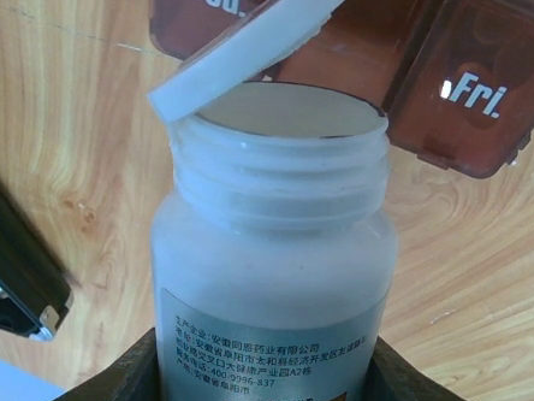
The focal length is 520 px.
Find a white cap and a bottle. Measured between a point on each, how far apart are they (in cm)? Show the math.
White cap: pixel (265, 37), depth ≈ 7.1 cm
Bottle: pixel (272, 234), depth ≈ 8.6 cm
Gap in the image plane ≈ 2.6 cm
Depth gap = 8.6 - 7.1 = 1.5 cm
Total distance = √(gap in the image plane² + depth gap²) = √(2.6² + 1.5²) = 3.0 cm
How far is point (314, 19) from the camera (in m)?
0.07
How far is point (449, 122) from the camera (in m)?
0.11
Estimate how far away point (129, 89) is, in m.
0.17
